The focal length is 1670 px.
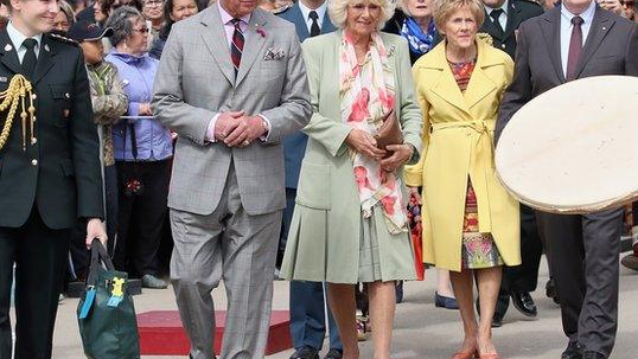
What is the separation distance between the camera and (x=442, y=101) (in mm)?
9392

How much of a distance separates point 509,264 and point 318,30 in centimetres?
198

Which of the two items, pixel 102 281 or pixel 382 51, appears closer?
pixel 102 281

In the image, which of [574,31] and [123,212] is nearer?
[574,31]

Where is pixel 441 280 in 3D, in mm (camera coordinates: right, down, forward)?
(848, 696, 11550)

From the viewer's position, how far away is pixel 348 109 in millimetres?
8611

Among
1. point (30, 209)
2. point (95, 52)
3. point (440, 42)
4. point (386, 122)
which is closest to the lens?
point (30, 209)

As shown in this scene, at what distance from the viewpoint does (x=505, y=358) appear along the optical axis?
939 centimetres

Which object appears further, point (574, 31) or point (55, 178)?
point (574, 31)

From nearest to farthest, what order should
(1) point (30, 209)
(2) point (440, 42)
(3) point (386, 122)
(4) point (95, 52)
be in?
(1) point (30, 209)
(3) point (386, 122)
(2) point (440, 42)
(4) point (95, 52)

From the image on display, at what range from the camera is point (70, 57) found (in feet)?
24.2

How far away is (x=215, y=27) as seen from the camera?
26.1 ft

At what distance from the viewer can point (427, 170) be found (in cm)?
942

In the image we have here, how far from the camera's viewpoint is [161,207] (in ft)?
41.9

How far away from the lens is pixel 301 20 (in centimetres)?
1010

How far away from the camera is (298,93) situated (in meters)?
8.11

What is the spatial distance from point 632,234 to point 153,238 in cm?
377

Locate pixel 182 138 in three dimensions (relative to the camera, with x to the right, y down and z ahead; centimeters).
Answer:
(-66, -20, 801)

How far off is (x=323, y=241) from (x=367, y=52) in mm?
1021

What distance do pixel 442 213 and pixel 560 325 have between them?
1.66 metres

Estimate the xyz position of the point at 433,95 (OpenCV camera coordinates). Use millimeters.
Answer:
(646, -475, 9415)

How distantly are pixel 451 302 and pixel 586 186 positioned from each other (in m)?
5.49

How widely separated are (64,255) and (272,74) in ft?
4.49
